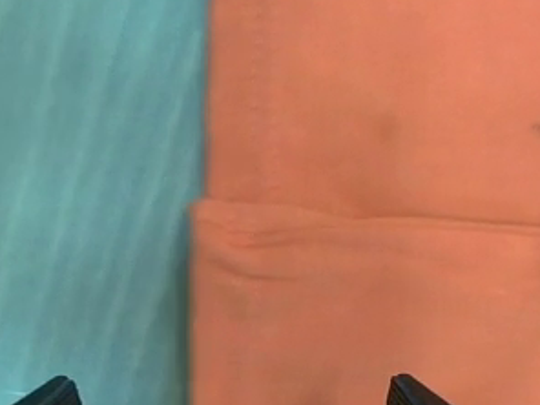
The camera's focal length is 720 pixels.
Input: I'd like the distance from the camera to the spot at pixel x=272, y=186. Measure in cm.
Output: about 19 centimetres
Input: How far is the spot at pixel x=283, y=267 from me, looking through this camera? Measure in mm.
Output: about 191 millimetres
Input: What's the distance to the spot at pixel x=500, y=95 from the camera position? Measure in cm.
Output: about 19 centimetres
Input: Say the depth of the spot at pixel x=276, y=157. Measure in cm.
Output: about 19 centimetres
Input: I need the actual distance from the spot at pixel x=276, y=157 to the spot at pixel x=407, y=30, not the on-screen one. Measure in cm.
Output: about 5 centimetres
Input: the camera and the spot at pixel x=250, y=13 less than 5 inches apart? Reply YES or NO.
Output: NO
